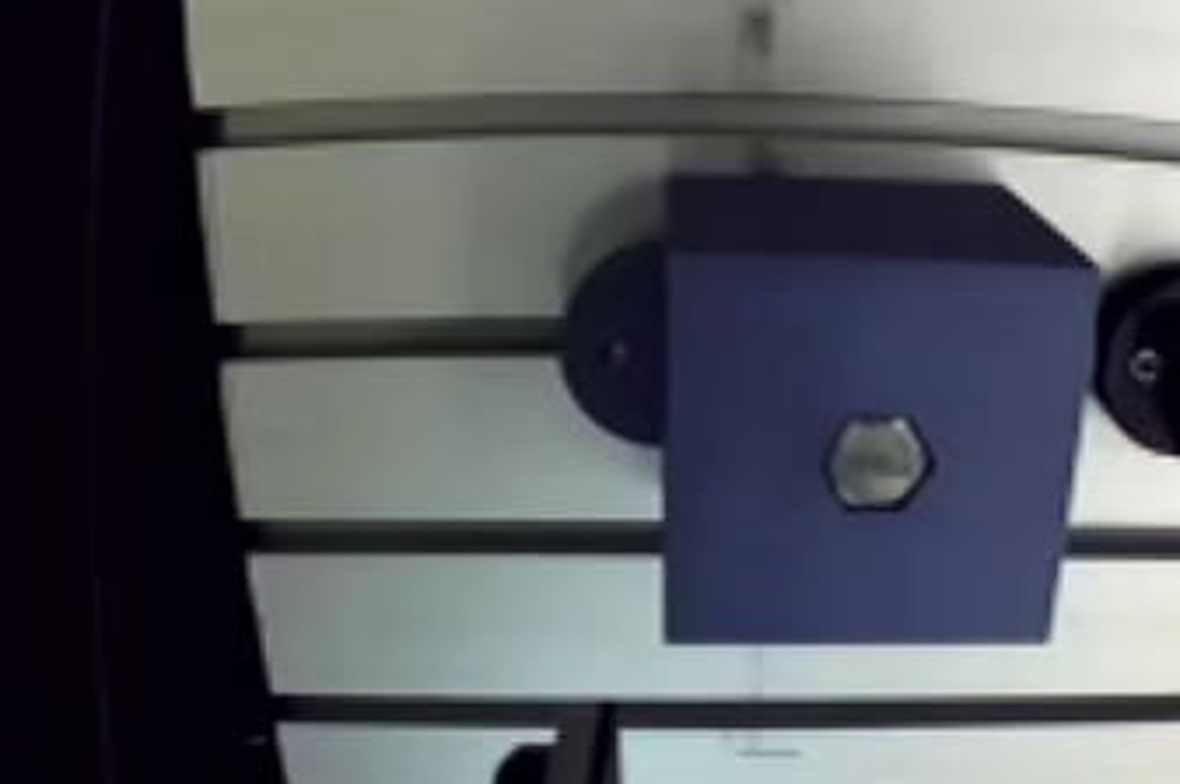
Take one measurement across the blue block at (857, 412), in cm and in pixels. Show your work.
True size ~ 7.3 cm
Endpoints: (671, 410), (1080, 416)
Size in pixels = sqrt((1080 - 671)**2 + (416 - 410)**2) = 409 px
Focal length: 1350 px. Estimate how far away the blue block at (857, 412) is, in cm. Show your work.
Depth = focal length * true size / size in pixels = 1350 * 7.3 / 409 = 24.1 cm
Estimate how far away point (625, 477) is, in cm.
31.4
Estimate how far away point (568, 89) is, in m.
0.269
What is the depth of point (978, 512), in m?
0.242
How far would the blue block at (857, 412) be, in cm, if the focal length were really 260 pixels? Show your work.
Depth = focal length * true size / size in pixels = 260 * 7.3 / 409 = 4.6 cm
